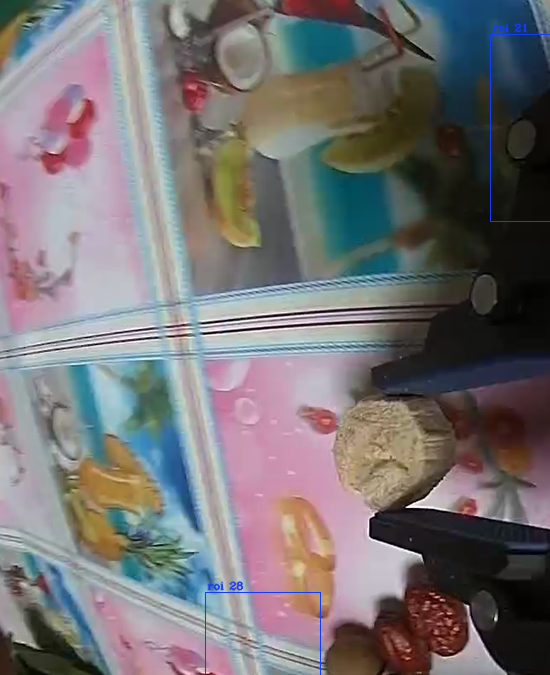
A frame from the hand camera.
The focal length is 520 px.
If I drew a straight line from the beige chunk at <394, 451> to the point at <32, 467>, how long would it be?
Approximately 25.3 centimeters
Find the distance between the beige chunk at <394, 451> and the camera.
Approximately 11.3 centimeters
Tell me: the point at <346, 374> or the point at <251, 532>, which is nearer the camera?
The point at <346, 374>
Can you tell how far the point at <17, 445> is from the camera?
Approximately 29.2 centimeters
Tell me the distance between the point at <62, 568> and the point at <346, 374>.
Approximately 26.2 centimeters
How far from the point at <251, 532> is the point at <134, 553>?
Approximately 8.8 centimeters
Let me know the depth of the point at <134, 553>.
Approximately 24.0 centimeters
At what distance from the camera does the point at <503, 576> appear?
Approximately 7.0 centimeters
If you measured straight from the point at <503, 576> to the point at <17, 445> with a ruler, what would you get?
Approximately 29.8 centimeters
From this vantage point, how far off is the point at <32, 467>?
Approximately 28.7 centimeters
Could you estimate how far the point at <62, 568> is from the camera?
Approximately 30.1 centimeters
